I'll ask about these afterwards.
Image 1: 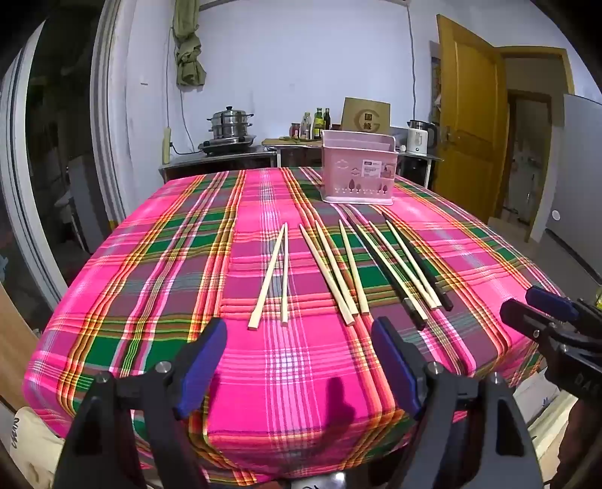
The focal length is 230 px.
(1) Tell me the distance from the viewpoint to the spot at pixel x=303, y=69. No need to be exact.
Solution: Roughly 1291 mm
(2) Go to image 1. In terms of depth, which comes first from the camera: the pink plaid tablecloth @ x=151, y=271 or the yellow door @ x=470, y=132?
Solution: The pink plaid tablecloth
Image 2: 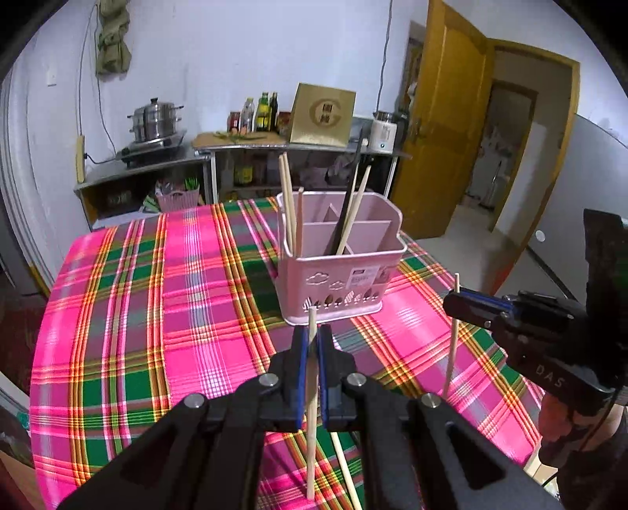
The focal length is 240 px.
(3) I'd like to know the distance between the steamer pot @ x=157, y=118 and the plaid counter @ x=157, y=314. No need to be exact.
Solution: Roughly 1083 mm
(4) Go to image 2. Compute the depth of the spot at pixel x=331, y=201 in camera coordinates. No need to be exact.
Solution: Roughly 311 mm
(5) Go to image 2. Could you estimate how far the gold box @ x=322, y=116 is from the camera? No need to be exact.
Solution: Roughly 984 mm
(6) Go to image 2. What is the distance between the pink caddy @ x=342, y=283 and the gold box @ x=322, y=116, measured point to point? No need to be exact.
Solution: Roughly 1023 mm
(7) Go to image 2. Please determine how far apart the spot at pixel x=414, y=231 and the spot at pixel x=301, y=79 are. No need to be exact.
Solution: Roughly 1431 mm
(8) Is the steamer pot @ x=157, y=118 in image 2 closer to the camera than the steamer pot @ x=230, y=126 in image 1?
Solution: Yes
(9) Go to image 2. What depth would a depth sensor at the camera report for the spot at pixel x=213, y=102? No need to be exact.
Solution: Roughly 1097 mm
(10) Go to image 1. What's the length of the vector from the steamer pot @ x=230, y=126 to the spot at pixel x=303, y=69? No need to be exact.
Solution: Roughly 742 mm
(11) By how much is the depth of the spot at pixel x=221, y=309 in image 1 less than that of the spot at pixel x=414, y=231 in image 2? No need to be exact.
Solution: 1628 mm
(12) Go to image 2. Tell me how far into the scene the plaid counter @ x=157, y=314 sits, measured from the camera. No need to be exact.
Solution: Roughly 284 mm
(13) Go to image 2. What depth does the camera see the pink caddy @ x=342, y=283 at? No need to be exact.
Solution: Roughly 283 mm
